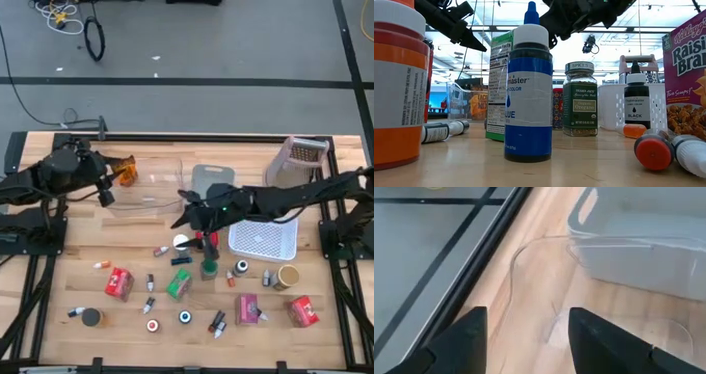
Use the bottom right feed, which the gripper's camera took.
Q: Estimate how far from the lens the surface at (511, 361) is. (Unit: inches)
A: 14
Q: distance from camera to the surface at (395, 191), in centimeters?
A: 267
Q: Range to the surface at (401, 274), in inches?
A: 75
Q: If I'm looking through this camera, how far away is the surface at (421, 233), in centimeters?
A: 215
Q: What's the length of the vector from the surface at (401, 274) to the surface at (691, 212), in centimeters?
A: 181
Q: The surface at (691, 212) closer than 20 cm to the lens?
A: no
